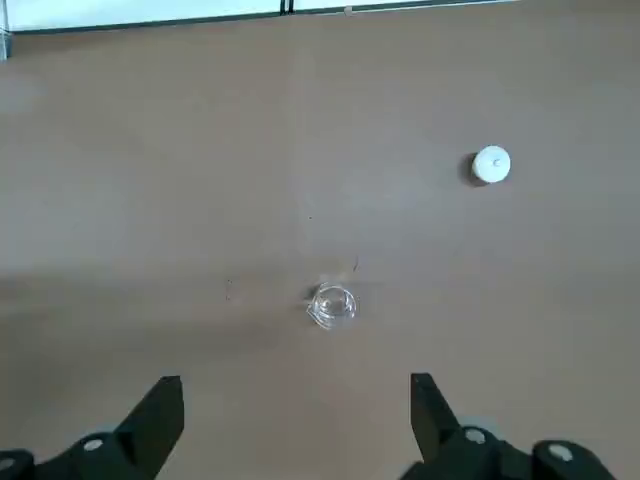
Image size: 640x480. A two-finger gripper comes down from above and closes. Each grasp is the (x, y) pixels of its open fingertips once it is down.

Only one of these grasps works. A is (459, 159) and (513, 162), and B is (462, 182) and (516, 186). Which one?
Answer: A

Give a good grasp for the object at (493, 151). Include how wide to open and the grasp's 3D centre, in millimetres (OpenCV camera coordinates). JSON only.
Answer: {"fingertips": [[477, 144], [494, 189]], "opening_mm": 71, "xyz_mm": [244, -111, 570]}

